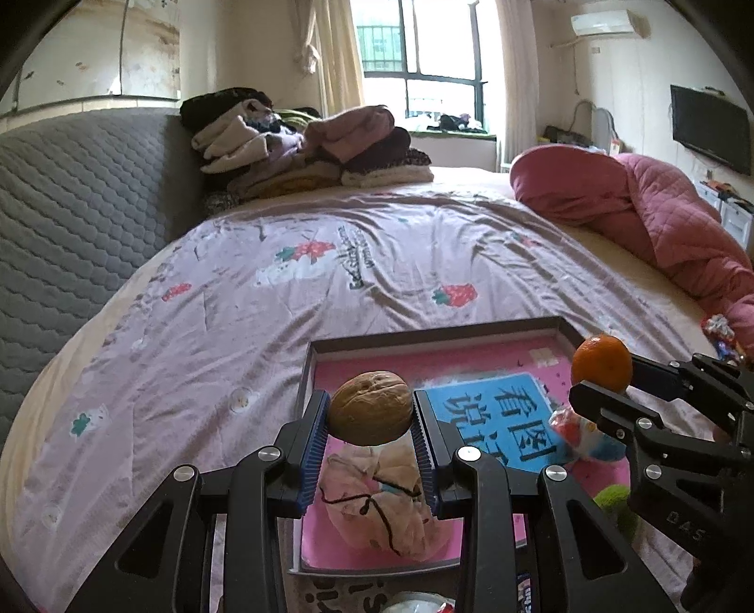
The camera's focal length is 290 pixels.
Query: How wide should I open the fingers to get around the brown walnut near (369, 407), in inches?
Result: roughly 1.3 in
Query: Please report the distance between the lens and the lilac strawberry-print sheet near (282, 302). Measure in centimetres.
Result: Roughly 40.2 cm.
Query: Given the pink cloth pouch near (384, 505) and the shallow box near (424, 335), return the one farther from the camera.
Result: Farther: the shallow box
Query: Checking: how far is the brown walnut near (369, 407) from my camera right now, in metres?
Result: I'd estimate 0.100 m.
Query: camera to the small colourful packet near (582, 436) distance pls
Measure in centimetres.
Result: 16.8 cm, roughly.
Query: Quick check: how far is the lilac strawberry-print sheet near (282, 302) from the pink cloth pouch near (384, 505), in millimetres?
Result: Estimated: 323 mm.
